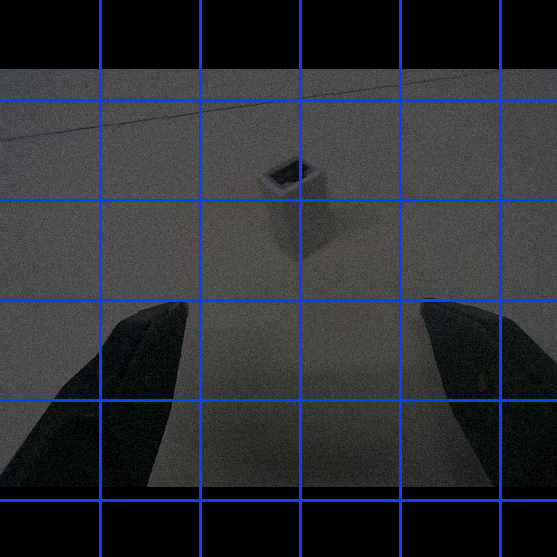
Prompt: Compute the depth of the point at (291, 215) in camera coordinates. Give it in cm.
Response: 12

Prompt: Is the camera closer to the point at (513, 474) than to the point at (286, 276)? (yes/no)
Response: Yes.

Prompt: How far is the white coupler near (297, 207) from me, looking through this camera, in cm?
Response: 12

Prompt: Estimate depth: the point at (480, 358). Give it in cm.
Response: 7

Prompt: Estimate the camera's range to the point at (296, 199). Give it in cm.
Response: 12

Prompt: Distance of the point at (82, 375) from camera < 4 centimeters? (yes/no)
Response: No.

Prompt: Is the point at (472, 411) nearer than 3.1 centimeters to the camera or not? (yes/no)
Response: No.

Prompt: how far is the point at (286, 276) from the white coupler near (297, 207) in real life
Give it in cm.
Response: 3

